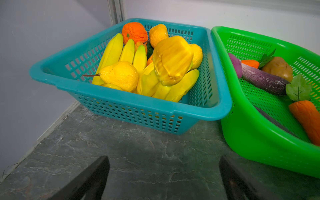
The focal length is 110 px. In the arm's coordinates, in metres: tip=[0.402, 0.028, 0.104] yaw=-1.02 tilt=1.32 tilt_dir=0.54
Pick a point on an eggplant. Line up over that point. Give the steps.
Eggplant: pixel (262, 81)
Where the gripper would land: (156, 191)
Offset right in the image ≈ 0.269 m
Offset up in the image ≈ 0.208 m
Image right, in the arm's axes = (cos(yaw), sin(yaw)) = (cos(-1.02), sin(-1.02)) = (0.523, -0.852)
Image up, in the arm's axes = (-sin(yaw), cos(yaw)) = (0.852, 0.523)
Move = offset right × image right + offset up × image up = 0.269 × (0.523, -0.852) + 0.208 × (0.852, 0.523) = (0.318, -0.120) m
Target = tip + move = (0.402, 0.028) + (0.318, -0.120) = (0.720, -0.092) m
Length of the move = √(0.318² + (-0.120)²) = 0.340 m
Lined up before the move (within 0.02 m)? 0.340 ≥ 0.02, so no
